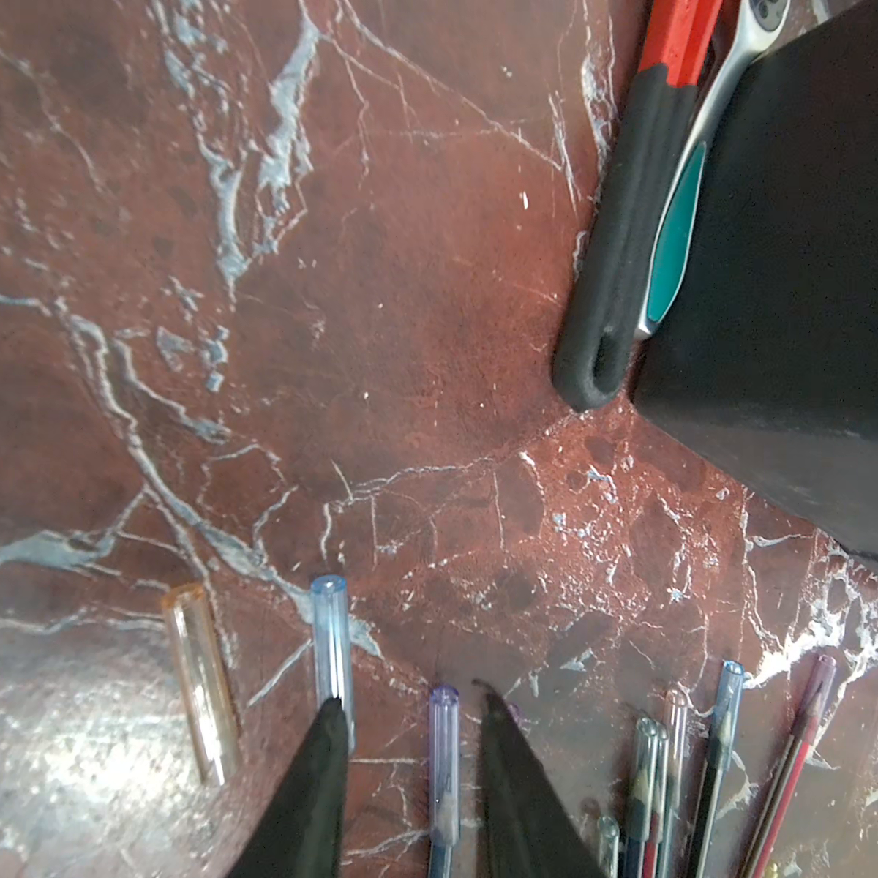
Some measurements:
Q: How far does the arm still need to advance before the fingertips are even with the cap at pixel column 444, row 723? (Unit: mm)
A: 43
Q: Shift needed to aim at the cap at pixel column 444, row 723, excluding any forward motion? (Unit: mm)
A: right: 11 / down: 64
